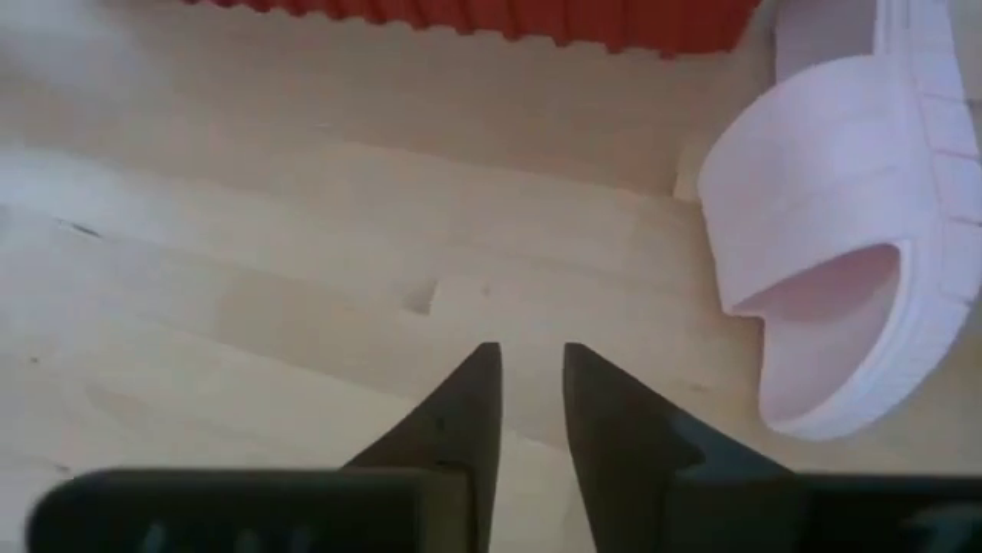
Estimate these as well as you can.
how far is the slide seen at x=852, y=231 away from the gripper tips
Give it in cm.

13.6cm

